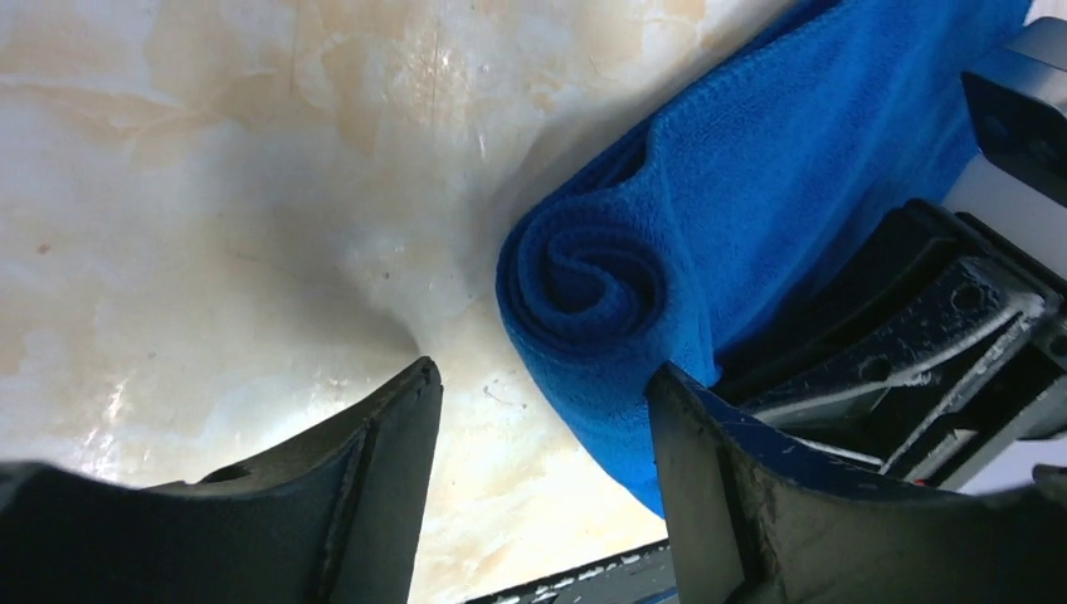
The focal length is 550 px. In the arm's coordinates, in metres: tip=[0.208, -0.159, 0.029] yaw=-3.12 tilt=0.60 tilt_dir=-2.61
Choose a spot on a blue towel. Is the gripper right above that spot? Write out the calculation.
Blue towel: at (716, 214)
Spot straight below the gripper: (542, 372)
Gap right in the picture: about 0.073 m
Gap up in the picture: about 0.024 m
Picture right, in the arm's axes = (cos(yaw), sin(yaw)) = (cos(-3.12), sin(-3.12)) = (-1.000, -0.022)
Picture up, in the arm's axes = (-sin(yaw), cos(yaw)) = (0.022, -1.000)
Move = gap right * picture right + gap up * picture up = 0.073 * (-1.000, -0.022) + 0.024 * (0.022, -1.000) = (-0.072, -0.026) m
New position = tip + move = (0.208, -0.159) + (-0.072, -0.026) = (0.136, -0.185) m
Length of the move = sqrt((-0.072)^2 + (-0.026)^2) = 0.077 m
Lined up (within 0.02 m)? 0.077 >= 0.02, so no
